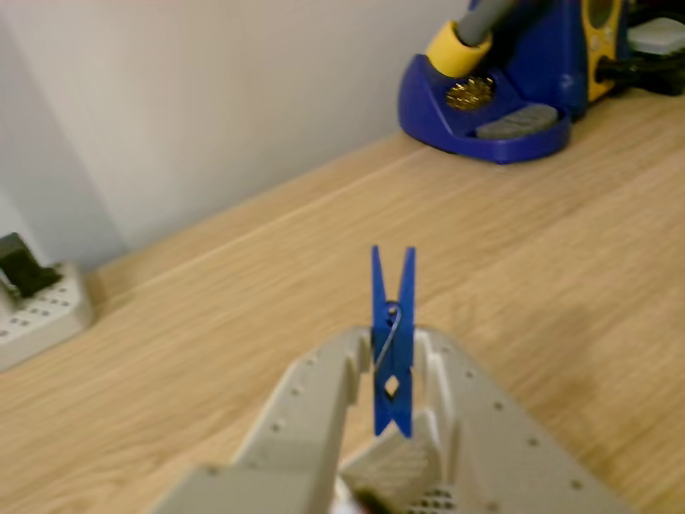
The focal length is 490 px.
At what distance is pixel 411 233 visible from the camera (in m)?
0.348

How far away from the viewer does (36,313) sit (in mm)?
333

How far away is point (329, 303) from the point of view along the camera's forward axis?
0.306 meters

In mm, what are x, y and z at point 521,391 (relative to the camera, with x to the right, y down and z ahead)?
(90, 70, 210)

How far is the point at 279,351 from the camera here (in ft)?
0.917

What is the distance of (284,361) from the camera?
0.271m

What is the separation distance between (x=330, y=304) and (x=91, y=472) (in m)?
0.181

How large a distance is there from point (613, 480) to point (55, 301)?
15.63 inches

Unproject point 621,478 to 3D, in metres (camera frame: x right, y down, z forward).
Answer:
(0.121, 0.098, 0.153)

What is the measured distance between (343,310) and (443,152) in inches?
8.42

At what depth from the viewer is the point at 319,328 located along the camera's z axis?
0.945 ft

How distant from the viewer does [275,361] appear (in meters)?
0.273

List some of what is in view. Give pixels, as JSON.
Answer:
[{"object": "peg", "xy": [393, 337]}, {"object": "blue soldering stand", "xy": [503, 80]}]

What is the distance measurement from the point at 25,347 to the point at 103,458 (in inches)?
5.95

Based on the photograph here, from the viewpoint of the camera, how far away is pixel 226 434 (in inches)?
9.21
